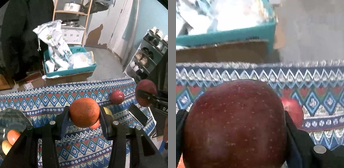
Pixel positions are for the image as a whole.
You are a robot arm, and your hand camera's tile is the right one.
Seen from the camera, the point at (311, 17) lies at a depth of 1084 millimeters.
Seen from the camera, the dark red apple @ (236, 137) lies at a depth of 83 millimeters.
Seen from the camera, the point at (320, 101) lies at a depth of 341 millimeters.
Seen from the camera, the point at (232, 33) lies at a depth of 467 millimeters.
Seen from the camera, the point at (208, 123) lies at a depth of 86 millimeters.
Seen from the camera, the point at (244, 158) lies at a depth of 83 millimeters.
